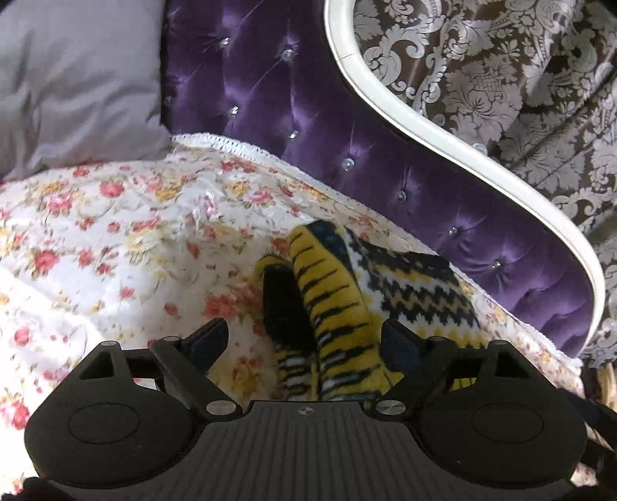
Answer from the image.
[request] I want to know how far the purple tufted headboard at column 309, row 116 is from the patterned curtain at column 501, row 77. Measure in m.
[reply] 0.303m
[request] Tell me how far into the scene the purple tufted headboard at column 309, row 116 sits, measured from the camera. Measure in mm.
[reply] 373mm
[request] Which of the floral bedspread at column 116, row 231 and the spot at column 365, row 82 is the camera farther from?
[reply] the spot at column 365, row 82
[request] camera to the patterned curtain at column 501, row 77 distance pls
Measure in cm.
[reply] 28.4cm
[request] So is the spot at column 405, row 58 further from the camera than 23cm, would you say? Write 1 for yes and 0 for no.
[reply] 1
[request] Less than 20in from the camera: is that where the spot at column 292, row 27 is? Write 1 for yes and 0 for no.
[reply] 1
